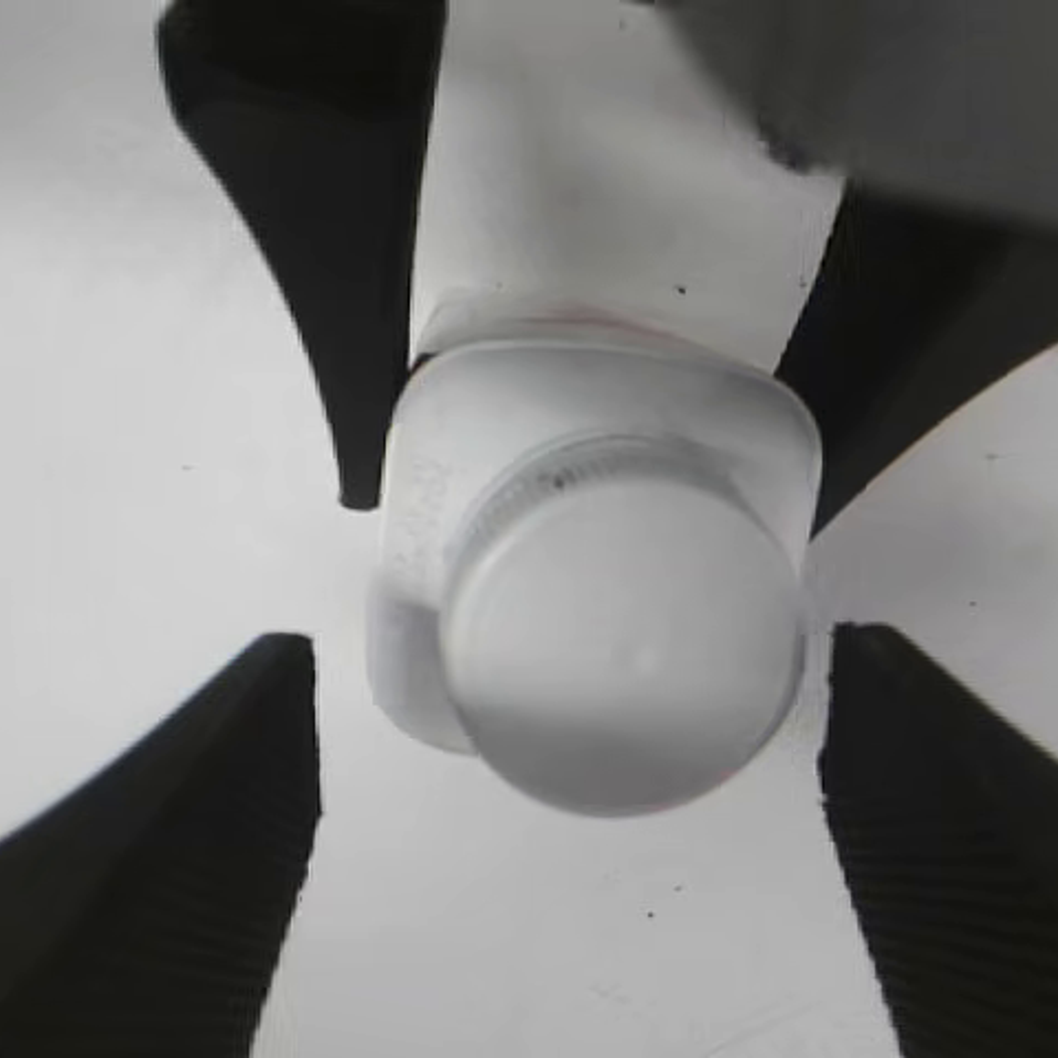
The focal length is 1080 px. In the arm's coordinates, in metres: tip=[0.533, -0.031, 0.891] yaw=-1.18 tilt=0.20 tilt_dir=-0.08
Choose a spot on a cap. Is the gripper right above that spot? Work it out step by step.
Cap: pixel (618, 640)
Spot straight below the gripper: (578, 715)
Error right in the image ~ 0.004 m
Error up in the image ~ 0.009 m
Image right, in the arm's axes = (cos(yaw), sin(yaw)) = (cos(-1.18), sin(-1.18)) = (0.381, -0.925)
Image up, in the arm's axes = (-sin(yaw), cos(yaw)) = (0.925, 0.381)
Move = error right * image right + error up * image up = 0.004 * (0.381, -0.925) + 0.009 * (0.925, 0.381) = (0.010, 0.000) m
New position = tip + move = (0.533, -0.031) + (0.010, 0.000) = (0.543, -0.031) m
Length of the move = sqrt(0.010**2 + 0.000**2) = 0.010 m
Lined up (within 0.02 m)? 0.010 < 0.02, so yes
